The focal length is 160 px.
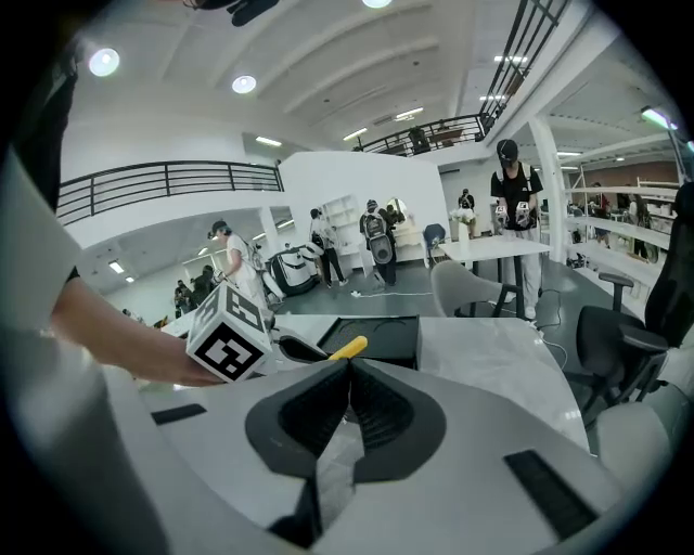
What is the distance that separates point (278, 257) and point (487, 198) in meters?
6.413

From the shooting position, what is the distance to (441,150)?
359.1 cm

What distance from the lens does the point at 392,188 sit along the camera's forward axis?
3.241 m

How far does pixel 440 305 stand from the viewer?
2.182 feet

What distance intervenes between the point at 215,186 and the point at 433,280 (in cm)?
464.2

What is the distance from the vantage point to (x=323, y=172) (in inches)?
141.95

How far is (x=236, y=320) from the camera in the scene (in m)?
0.130

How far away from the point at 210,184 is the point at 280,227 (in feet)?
9.785

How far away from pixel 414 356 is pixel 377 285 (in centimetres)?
285.5

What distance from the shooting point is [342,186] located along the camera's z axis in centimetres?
359.2

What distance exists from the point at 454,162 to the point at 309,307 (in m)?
5.399

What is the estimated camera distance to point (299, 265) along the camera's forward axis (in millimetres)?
3800

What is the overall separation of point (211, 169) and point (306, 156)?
234.1cm

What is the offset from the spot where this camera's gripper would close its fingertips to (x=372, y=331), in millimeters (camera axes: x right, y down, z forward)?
(67, 88, 309)

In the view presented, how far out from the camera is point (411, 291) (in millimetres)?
2511

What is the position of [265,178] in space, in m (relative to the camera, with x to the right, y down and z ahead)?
(-2.372, -2.788, 3.881)

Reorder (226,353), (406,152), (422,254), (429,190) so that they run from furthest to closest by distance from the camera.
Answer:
(406,152) > (422,254) > (429,190) > (226,353)

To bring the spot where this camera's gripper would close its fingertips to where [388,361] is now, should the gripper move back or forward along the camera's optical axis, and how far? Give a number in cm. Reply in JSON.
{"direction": "forward", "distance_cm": 20.7}

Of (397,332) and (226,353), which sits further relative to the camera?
(397,332)

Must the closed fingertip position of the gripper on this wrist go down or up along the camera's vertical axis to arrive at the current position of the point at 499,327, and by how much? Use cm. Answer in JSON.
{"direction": "down", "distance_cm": 8.4}

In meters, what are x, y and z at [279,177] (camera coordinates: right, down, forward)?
(-2.098, -2.991, 4.207)

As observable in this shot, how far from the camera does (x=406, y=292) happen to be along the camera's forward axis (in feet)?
8.352

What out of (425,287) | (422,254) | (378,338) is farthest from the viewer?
(422,254)

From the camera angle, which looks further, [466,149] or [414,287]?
[466,149]

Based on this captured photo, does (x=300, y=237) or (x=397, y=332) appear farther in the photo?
(x=300, y=237)

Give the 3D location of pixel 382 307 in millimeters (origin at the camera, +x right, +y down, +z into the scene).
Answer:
(473, 434, 2323)

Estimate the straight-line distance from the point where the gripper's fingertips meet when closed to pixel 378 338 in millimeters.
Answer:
299
